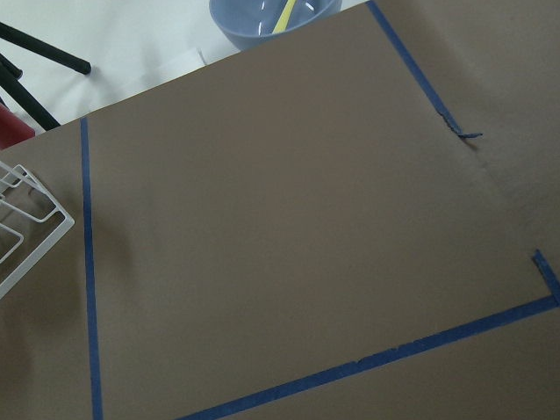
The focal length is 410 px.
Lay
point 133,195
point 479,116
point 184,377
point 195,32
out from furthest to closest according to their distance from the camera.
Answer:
point 195,32, point 133,195, point 479,116, point 184,377

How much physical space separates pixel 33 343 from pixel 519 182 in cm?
48.9

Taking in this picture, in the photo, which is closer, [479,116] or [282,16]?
[479,116]

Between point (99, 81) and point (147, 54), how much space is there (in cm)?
9.6

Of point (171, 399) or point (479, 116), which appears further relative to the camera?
point (479, 116)

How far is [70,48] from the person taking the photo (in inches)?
30.91

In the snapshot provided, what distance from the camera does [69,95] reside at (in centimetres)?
72.3

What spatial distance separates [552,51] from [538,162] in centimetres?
13.3

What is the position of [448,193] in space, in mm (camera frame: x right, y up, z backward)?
(153, 15, -372)

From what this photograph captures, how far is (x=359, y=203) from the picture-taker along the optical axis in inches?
15.31

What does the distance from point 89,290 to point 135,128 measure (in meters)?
0.202

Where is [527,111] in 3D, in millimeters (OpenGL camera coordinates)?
(236, 94, -388)

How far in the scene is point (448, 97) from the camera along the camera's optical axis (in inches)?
16.34

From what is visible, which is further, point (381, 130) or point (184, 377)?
point (381, 130)

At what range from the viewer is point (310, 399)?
1.069ft

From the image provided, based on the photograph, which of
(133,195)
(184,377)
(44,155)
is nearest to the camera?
(184,377)

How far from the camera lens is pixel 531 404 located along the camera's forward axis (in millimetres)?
289

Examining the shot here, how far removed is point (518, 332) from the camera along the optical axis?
12.23 inches

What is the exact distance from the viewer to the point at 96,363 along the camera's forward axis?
383mm

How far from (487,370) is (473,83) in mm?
276

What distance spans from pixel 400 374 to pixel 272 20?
53.1cm

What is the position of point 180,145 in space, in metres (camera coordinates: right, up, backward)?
(-0.116, 0.075, -0.475)

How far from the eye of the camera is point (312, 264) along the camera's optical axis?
1.227ft
